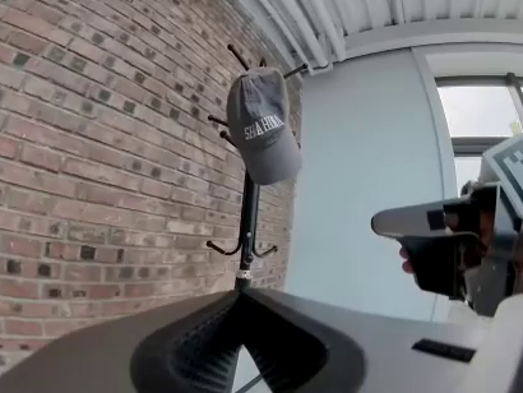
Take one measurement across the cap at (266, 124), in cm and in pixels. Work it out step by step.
True size ≈ 12.7 cm
Edge pixels: (230, 132), (288, 120)
Apparent size = √((288 - 230)² + (132 - 120)²) = 59 px
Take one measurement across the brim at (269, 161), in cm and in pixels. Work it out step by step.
True size ≈ 12.2 cm
Edge pixels: (248, 173), (297, 147)
Apparent size = √((297 - 248)² + (173 - 147)²) = 55 px
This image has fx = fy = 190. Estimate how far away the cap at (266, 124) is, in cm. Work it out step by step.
Depth = focal length · true size / apparent size = 190 · 12.7 / 59 = 40.9 cm
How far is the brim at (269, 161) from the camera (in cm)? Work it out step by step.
Depth = focal length · true size / apparent size = 190 · 12.2 / 55 = 42.1 cm
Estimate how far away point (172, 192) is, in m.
0.71
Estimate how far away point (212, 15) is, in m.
0.83
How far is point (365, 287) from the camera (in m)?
1.18
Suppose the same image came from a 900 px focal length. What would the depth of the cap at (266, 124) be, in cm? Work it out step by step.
Depth = focal length · true size / apparent size = 900 · 12.7 / 59 = 193.7 cm
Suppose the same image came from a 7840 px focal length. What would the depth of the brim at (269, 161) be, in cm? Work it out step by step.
Depth = focal length · true size / apparent size = 7840 · 12.2 / 55 = 1739.1 cm
